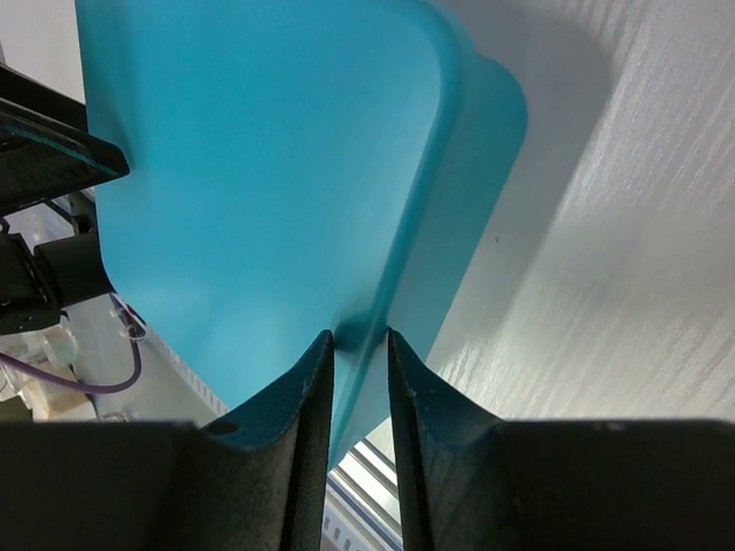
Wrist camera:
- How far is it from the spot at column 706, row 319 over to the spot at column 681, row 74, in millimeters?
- 71 millimetres
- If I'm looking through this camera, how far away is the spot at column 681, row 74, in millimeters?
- 119 millimetres
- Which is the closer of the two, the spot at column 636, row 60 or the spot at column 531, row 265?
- the spot at column 636, row 60
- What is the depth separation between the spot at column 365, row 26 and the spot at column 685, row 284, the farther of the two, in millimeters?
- 24 millimetres
